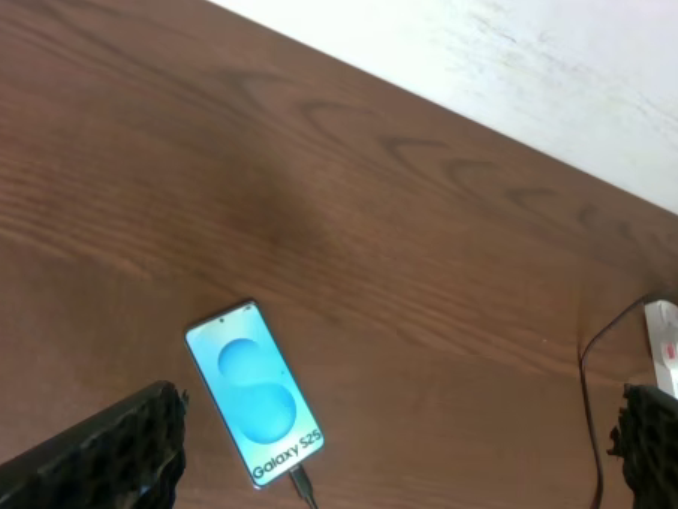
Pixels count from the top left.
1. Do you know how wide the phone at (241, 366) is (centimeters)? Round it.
roughly 6 cm
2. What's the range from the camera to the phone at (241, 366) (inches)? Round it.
Close to 17 in.
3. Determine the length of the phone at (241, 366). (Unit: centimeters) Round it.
Best guess, 15 cm.
